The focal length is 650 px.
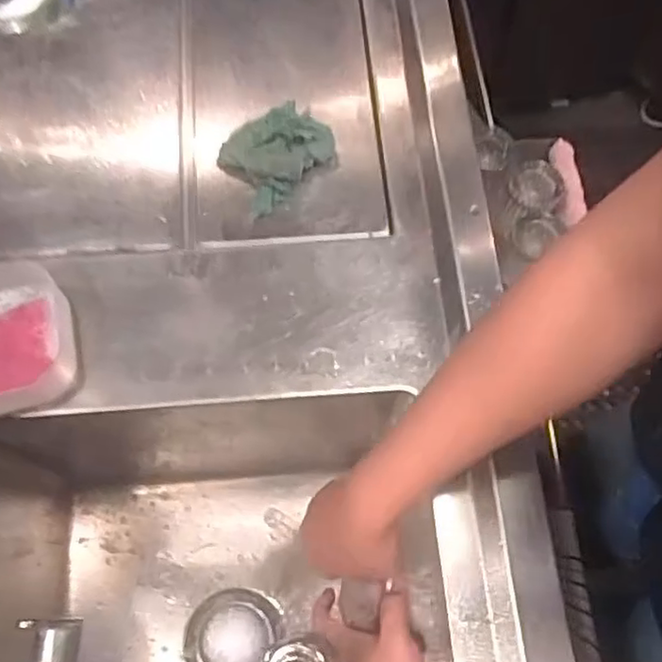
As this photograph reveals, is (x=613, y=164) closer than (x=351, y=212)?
No

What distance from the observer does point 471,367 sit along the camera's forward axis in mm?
404

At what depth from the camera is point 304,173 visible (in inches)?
24.99

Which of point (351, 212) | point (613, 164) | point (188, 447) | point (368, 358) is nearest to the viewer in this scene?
point (368, 358)

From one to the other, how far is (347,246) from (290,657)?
0.35 meters

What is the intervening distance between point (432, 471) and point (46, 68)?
58.1cm

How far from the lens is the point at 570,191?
0.90m

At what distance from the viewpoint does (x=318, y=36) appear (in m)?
0.73

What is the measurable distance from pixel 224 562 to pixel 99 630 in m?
0.16

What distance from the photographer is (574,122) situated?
1790 mm

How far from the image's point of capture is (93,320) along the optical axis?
22.94 inches

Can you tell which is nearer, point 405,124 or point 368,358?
point 368,358

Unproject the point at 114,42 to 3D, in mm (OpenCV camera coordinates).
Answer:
(-231, -305, 715)

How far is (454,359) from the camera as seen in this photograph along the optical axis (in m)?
0.42

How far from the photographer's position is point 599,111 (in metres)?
1.77

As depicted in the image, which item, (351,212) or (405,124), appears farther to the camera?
(405,124)

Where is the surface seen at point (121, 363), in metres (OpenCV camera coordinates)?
(-0.183, 0.029, 0.564)

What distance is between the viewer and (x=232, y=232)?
620mm

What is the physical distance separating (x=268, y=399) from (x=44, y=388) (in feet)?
0.59

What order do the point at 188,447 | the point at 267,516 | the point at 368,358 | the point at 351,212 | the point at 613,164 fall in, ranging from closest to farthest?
the point at 368,358
the point at 351,212
the point at 188,447
the point at 267,516
the point at 613,164

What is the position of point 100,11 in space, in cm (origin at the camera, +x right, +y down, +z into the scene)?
(-25.0, -34.4, 73.1)

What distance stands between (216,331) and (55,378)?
0.14 meters

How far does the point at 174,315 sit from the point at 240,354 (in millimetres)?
73
